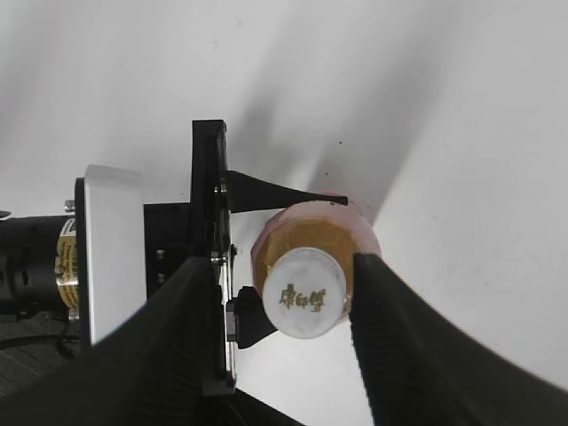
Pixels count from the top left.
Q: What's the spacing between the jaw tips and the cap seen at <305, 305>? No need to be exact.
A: About 1 in.
